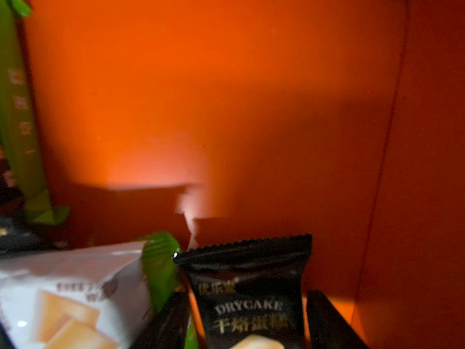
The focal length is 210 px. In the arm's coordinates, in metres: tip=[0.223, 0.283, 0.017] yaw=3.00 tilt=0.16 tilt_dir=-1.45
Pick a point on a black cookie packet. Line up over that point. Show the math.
Black cookie packet: pixel (250, 308)
Spot straight below the gripper: (246, 302)
Error right in the picture ≈ 0.002 m
Error up in the picture ≈ 0.004 m
Picture right, in the arm's axes = (cos(yaw), sin(yaw)) = (cos(3.00), sin(3.00)) = (-0.990, 0.141)
Picture up, in the arm's axes = (-sin(yaw), cos(yaw)) = (-0.141, -0.990)
Move = error right * picture right + error up * picture up = 0.002 * (-0.990, 0.141) + 0.004 * (-0.141, -0.990) = (-0.003, -0.004) m
New position = tip + move = (0.223, 0.283) + (-0.003, -0.004) = (0.220, 0.279) m
Distance to move = sqrt((-0.003)^2 + (-0.004)^2) = 0.005 m
Lined up already (within 0.02 m)? 0.005 < 0.02, so yes
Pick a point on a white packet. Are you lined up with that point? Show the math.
White packet: pixel (64, 308)
Spot straight below the gripper: (246, 302)
Error right in the picture ≈ -0.054 m
Error up in the picture ≈ 0.025 m (as if seen from straight overhead; perspective puts the point's pixel below the landing spot)
Picture right, in the arm's axes = (cos(yaw), sin(yaw)) = (cos(3.00), sin(3.00)) = (-0.990, 0.141)
Picture up, in the arm's axes = (-sin(yaw), cos(yaw)) = (-0.141, -0.990)
Move = error right * picture right + error up * picture up = -0.054 * (-0.990, 0.141) + 0.025 * (-0.141, -0.990) = (0.050, -0.032) m
New position = tip + move = (0.223, 0.283) + (0.050, -0.032) = (0.273, 0.251) m
Distance to move = sqrt(0.050^2 + (-0.032)^2) = 0.059 m
Lined up (within 0.02 m)? 0.059 >= 0.02, so no
